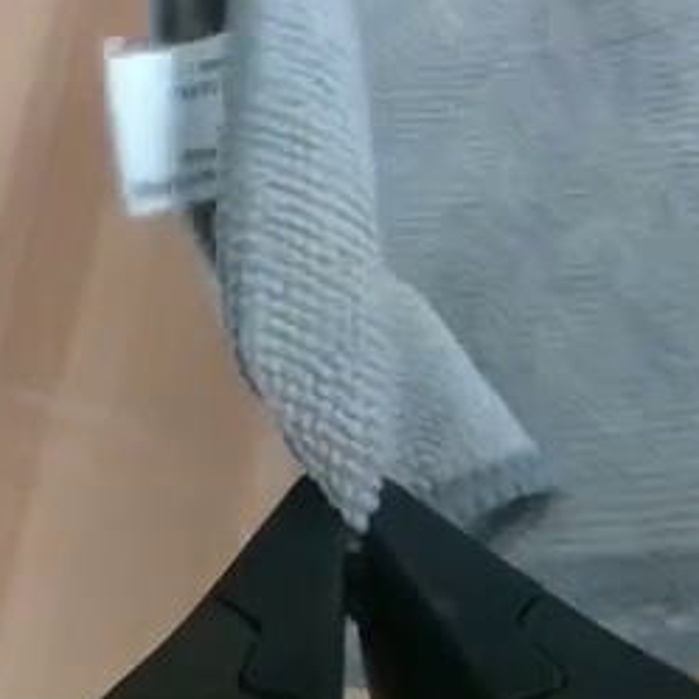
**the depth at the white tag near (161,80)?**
115 millimeters

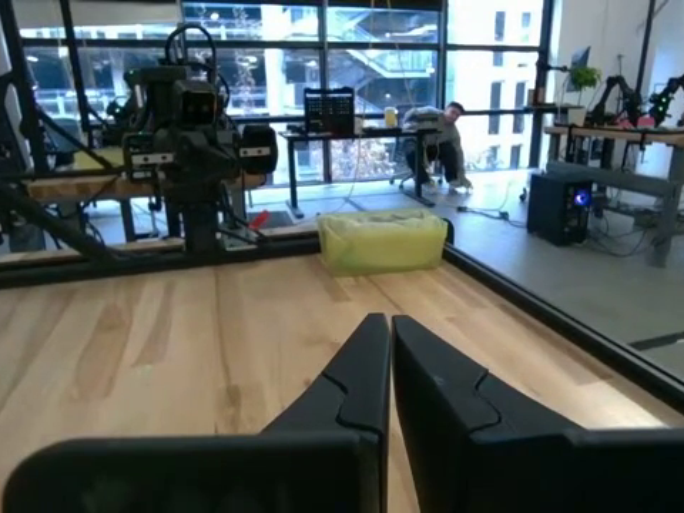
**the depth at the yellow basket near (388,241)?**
673 millimeters

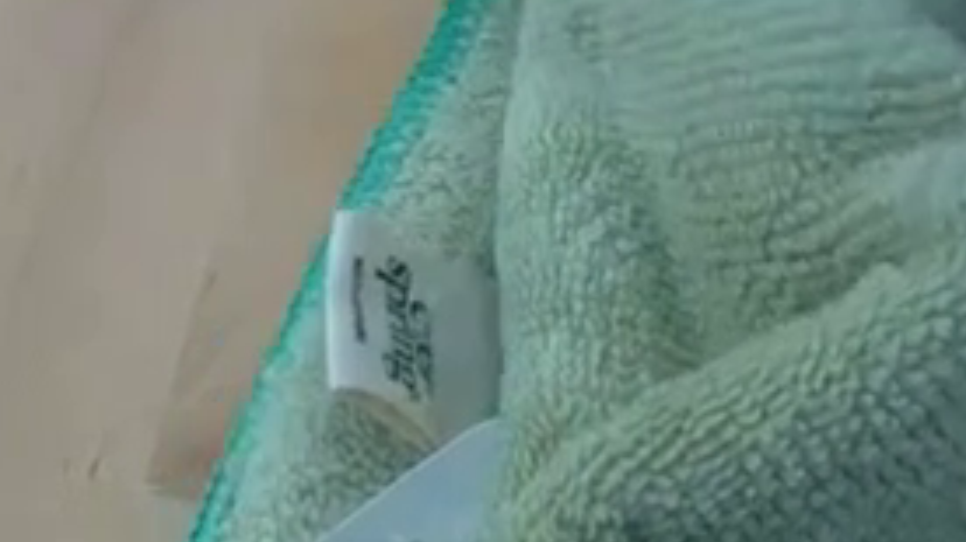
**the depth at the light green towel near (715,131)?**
117 millimeters

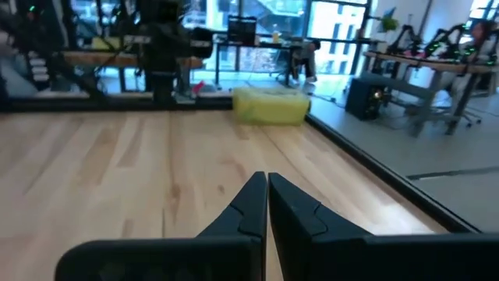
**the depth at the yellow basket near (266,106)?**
615 millimeters

